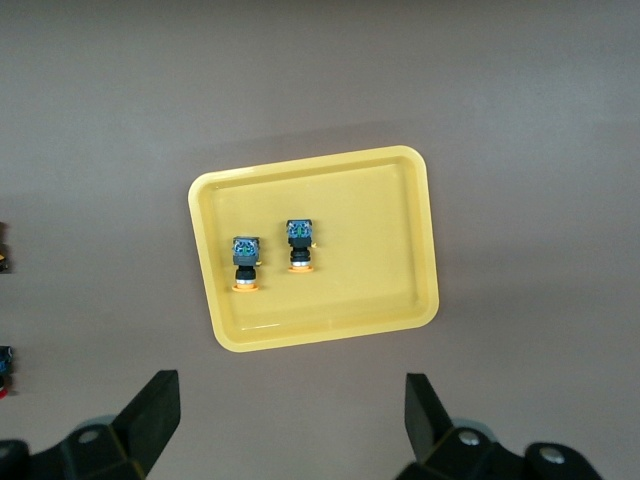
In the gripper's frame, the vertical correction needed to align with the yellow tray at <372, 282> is 5.1 cm down.
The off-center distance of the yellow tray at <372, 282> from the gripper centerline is 9.1 cm right.
